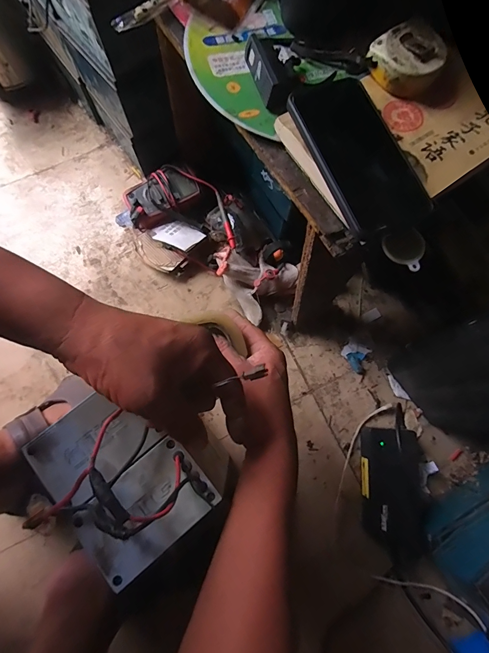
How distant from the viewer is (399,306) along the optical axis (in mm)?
620

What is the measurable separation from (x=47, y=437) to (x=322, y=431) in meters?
0.405

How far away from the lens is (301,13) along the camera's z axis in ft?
1.223

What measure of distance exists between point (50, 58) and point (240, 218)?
50.6 centimetres

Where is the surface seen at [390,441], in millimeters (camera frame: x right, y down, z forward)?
(225, 177, 534)

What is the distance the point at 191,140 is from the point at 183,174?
0.185 feet

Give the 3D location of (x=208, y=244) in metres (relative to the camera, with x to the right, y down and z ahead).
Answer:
(-0.067, -0.149, 0.634)

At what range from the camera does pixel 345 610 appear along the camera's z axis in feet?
1.638

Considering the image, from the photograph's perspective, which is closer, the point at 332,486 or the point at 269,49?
the point at 269,49

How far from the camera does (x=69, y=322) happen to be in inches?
8.76

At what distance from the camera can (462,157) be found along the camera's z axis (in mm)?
334

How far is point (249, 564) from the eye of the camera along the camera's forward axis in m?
0.264

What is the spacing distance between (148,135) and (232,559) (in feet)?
1.986

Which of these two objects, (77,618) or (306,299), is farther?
(306,299)

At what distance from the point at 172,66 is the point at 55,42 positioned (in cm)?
28.0

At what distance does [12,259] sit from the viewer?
22.9cm

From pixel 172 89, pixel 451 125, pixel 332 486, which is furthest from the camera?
pixel 332 486

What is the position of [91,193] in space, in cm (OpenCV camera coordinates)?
(-29.1, -25.3, 66.2)

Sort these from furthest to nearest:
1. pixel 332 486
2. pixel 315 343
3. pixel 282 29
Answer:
pixel 315 343, pixel 332 486, pixel 282 29

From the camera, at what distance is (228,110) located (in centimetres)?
35.6

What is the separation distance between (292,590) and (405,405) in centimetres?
33.5

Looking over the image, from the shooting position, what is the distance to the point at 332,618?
0.500m

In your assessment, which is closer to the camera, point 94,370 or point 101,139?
point 94,370
